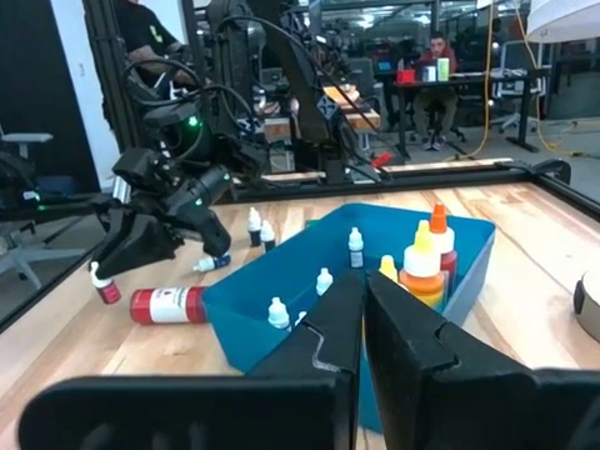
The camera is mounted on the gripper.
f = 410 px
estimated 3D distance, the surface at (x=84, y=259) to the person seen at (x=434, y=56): 3.526 meters
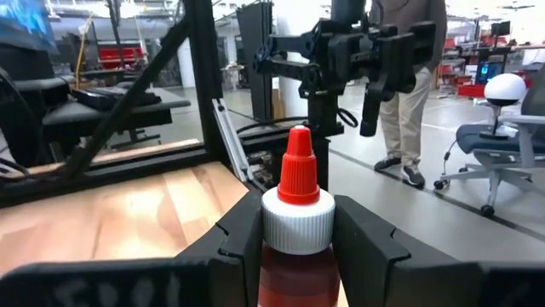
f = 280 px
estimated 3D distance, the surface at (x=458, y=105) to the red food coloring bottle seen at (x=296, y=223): 5.726 meters
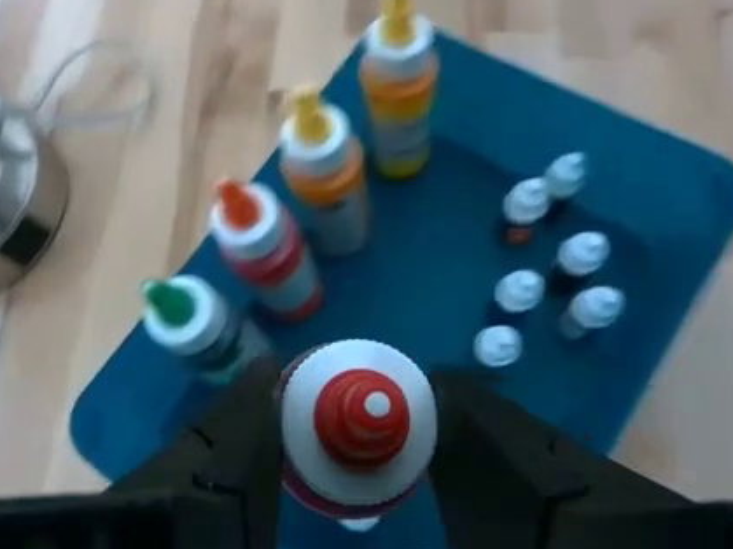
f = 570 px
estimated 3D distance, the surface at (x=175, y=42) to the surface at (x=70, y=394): 0.240 meters
